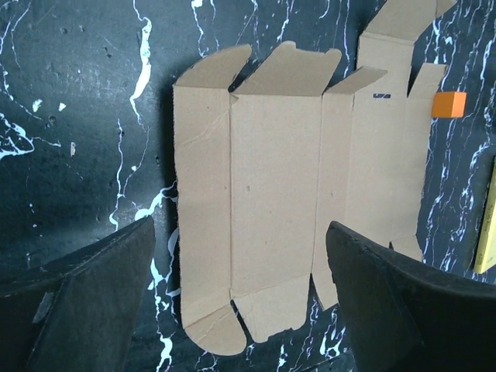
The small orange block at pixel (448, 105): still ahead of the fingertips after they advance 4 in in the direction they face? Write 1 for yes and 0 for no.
1
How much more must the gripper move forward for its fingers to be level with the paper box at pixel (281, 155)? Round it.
11 cm or so.
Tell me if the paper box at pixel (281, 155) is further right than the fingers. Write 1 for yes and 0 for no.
1
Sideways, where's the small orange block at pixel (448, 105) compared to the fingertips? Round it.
Maybe 24 cm to the right.
